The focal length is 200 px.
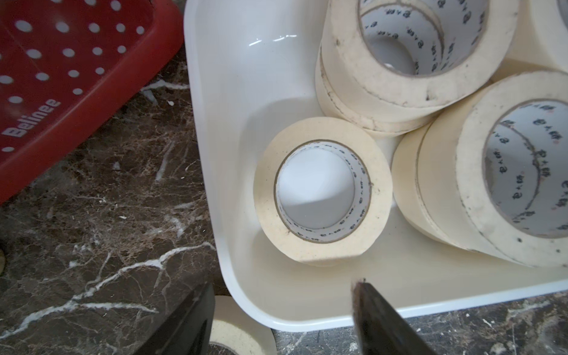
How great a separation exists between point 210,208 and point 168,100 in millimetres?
139

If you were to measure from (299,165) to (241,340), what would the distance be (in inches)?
6.06

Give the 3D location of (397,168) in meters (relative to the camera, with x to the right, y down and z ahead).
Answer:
(0.104, -0.008, 0.187)

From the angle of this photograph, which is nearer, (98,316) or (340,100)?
(340,100)

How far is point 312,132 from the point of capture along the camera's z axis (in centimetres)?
17.1

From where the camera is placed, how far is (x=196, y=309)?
76 millimetres

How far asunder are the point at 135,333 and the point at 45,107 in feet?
0.690

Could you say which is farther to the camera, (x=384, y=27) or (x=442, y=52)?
(x=384, y=27)

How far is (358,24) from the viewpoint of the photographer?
0.130m

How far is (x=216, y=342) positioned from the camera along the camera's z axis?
0.567 feet

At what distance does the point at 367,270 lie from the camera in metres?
0.177

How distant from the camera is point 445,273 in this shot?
0.156 m

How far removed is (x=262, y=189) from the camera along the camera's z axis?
172mm

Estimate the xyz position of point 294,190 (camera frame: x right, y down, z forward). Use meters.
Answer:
(0.011, 0.013, 0.207)

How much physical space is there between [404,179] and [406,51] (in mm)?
124

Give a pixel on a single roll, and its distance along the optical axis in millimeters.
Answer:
[322,191], 207 millimeters

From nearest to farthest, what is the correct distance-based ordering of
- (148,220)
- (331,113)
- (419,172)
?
(419,172) < (331,113) < (148,220)

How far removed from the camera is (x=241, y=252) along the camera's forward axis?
0.507 feet
